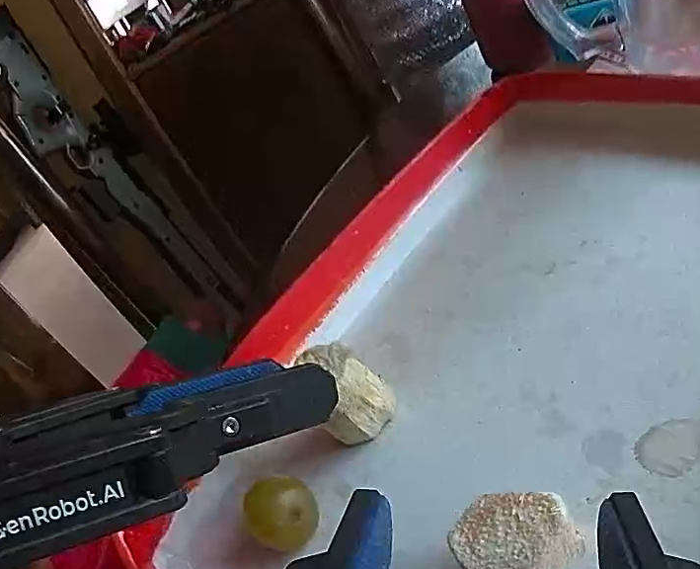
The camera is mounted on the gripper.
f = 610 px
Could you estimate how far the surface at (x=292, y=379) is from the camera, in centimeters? 18 cm
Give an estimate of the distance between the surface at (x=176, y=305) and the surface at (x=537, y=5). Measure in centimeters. 110 cm
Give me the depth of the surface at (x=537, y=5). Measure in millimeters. 290 mm
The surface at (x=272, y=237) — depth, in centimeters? 132 cm
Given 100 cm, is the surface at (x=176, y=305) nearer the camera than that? No
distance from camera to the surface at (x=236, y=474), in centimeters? 24 cm
